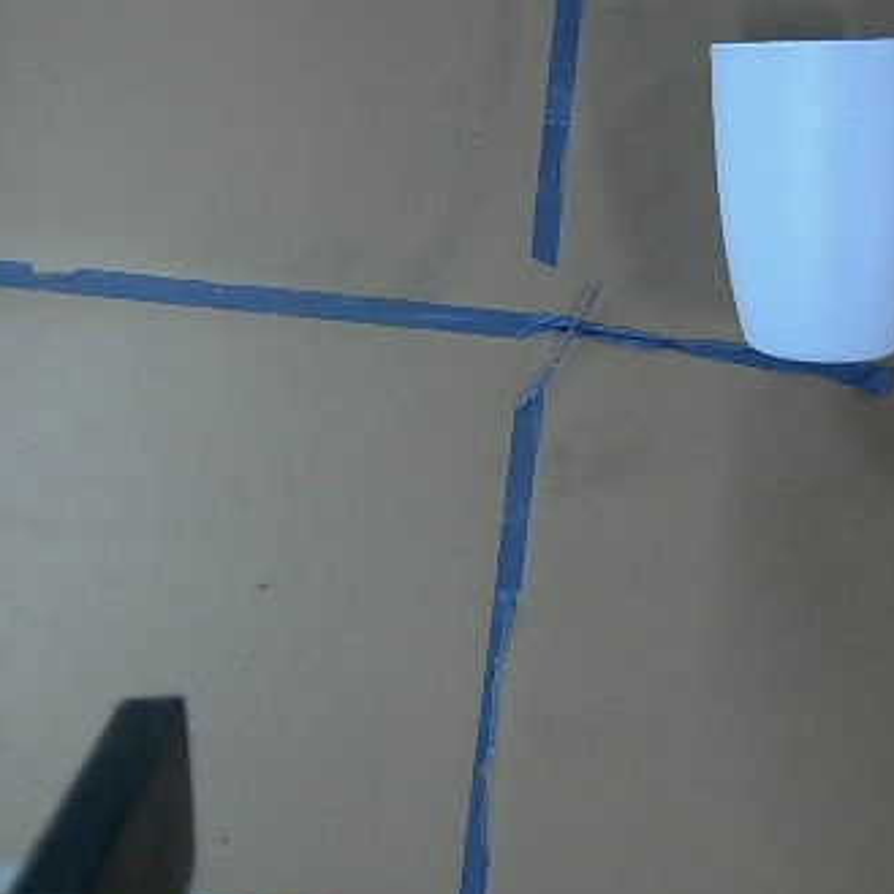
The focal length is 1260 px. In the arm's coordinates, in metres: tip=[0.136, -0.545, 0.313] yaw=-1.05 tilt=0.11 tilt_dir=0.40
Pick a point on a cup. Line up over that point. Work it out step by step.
Cup: at (827, 123)
Spot straight below the gripper: (510, 420)
Error right in the image ≈ 0.101 m
Error up in the image ≈ 0.100 m
Image right, in the arm's axes = (cos(yaw), sin(yaw)) = (cos(-1.05), sin(-1.05)) = (0.498, -0.867)
Image up, in the arm's axes = (-sin(yaw), cos(yaw)) = (0.867, 0.498)
Move = error right × image right + error up × image up = 0.101 × (0.498, -0.867) + 0.100 × (0.867, 0.498) = (0.137, -0.038) m
Goal = tip + move = (0.136, -0.545) + (0.137, -0.038) = (0.273, -0.583) m
Distance to move = √(0.137² + (-0.038)²) = 0.142 m
Lined up before the move (within 0.02 m)? 0.142 ≥ 0.02, so no
